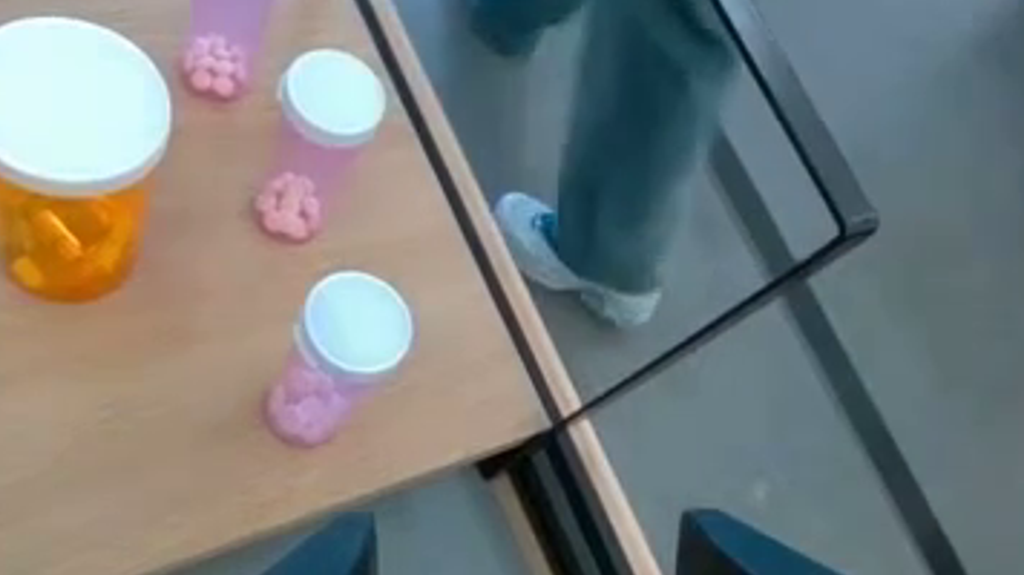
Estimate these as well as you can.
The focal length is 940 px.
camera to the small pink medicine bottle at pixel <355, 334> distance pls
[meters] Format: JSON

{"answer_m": 0.220}

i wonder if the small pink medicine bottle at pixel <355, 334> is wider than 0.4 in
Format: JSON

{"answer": true}

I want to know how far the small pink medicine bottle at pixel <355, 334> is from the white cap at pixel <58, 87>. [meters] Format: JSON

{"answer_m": 0.086}

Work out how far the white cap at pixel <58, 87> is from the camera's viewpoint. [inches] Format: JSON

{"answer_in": 8.2}

